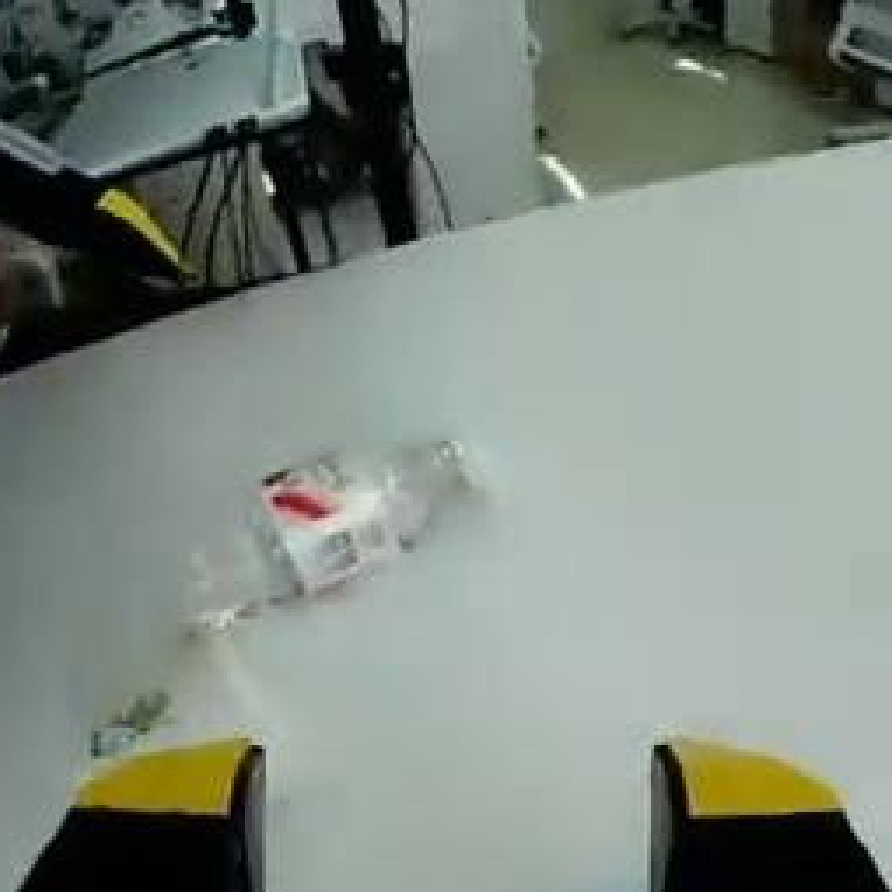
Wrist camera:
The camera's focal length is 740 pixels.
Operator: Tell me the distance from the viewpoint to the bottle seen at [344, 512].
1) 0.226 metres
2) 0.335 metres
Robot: 2
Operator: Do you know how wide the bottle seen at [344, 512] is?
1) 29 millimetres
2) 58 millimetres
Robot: 2
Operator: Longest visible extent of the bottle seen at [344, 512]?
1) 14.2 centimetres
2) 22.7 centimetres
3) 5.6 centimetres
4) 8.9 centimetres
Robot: 1
